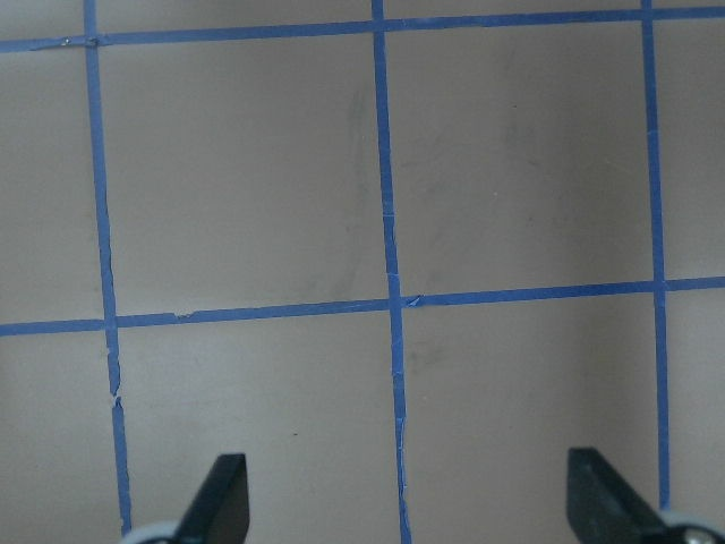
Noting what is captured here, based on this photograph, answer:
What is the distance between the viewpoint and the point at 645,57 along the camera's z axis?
453 millimetres

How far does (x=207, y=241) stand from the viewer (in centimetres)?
44.6

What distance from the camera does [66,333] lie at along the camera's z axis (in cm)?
44.3

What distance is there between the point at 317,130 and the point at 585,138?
23.0 cm

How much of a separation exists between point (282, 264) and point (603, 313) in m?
0.283

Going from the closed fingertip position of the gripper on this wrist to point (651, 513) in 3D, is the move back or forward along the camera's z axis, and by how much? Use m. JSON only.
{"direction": "back", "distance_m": 0.049}

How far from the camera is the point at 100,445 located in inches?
17.63

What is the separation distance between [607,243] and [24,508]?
55.3 centimetres

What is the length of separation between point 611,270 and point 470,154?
0.524 ft

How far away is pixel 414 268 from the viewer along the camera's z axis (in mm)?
454

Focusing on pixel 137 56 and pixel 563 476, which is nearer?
pixel 137 56

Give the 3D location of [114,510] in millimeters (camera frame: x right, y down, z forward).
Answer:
(-214, 204, 451)

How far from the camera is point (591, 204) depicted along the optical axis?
0.457 m

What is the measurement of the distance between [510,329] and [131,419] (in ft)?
1.099

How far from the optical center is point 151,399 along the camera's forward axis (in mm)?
449

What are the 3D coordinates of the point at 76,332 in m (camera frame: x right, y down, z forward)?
(-0.243, 0.050, 0.443)

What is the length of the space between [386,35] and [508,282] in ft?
0.770

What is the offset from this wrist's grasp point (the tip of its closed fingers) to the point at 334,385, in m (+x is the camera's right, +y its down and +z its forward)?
(-0.038, 0.039, 0.295)

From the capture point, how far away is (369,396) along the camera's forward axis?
457 mm

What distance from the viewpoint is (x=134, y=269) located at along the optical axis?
0.444 m

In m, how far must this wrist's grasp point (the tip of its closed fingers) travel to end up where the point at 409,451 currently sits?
0.316

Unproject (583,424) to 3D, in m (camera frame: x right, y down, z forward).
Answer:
(0.195, 0.133, 0.465)

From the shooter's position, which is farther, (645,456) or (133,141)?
(645,456)

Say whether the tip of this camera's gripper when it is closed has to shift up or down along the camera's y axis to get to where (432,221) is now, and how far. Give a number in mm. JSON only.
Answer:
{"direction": "up", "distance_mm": 103}
